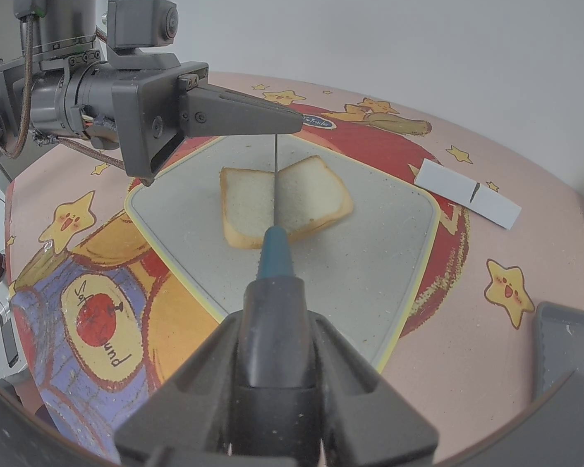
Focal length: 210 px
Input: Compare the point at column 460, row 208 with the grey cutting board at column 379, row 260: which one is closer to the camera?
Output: The grey cutting board at column 379, row 260.
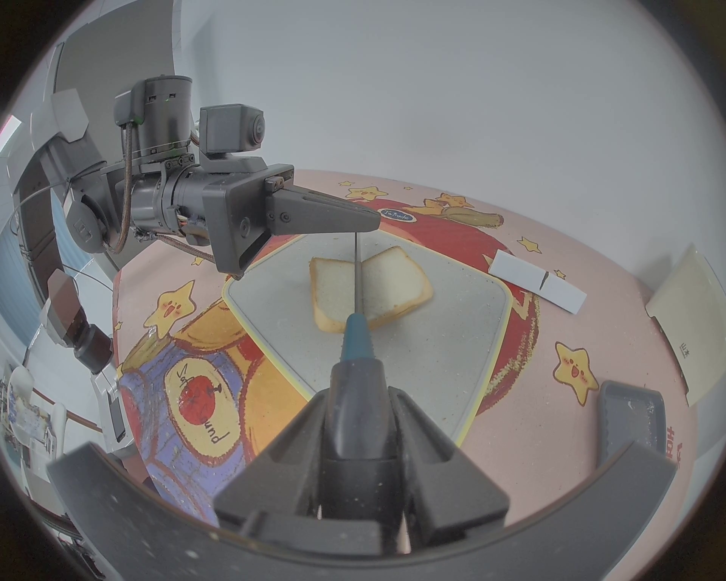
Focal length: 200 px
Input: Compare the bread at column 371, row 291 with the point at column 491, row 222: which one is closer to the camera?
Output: The bread at column 371, row 291.
